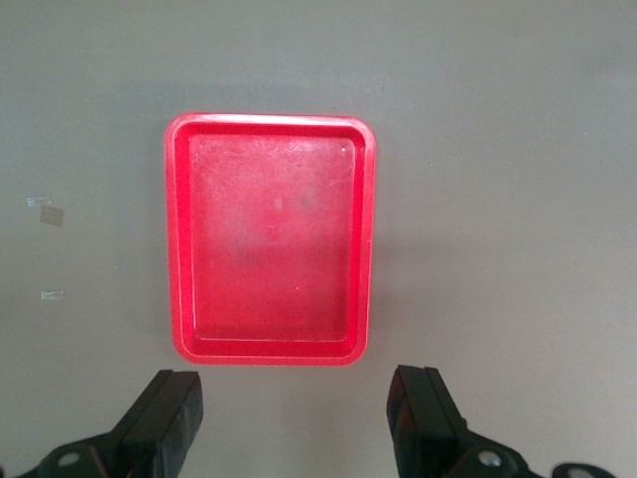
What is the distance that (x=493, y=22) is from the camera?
53.8cm

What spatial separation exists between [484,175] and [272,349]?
0.38 meters

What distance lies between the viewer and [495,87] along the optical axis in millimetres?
553

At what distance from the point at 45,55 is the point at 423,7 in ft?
1.57

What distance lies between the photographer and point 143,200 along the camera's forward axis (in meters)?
0.58

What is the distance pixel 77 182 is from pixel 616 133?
72.3 centimetres

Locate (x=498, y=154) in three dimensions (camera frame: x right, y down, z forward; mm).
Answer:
(241, -113, 568)

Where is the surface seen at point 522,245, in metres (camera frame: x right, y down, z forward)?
(0.285, 0.009, 0.590)

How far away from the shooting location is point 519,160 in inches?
22.43

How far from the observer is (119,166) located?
1.863ft

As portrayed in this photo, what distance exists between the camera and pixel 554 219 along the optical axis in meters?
0.58

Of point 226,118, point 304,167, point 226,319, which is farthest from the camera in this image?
point 226,319

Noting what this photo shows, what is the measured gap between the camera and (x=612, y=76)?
55.1 centimetres

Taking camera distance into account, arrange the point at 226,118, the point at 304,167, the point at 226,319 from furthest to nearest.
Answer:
the point at 226,319
the point at 304,167
the point at 226,118

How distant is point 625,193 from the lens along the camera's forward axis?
0.58 meters

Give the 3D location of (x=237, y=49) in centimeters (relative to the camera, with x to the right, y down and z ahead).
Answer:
(-10.3, -24.0, 54.3)

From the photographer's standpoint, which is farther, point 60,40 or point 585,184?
point 585,184

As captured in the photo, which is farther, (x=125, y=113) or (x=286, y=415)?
(x=286, y=415)

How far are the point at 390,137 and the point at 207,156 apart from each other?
0.24m

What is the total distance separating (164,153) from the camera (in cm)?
56.5

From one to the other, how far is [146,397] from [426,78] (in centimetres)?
50.2

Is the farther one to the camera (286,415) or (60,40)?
(286,415)

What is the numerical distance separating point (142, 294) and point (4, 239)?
0.20 metres
